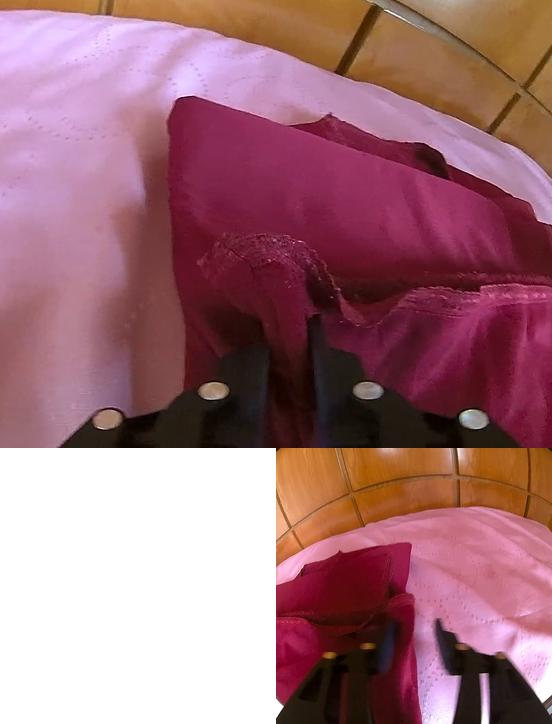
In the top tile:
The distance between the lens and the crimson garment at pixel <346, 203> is 200 mm.
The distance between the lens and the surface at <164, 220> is 177 mm.
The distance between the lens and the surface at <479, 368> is 146 mm.
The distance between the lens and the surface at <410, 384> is 132 mm.
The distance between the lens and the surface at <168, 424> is 62 mm.
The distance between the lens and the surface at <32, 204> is 150 mm.
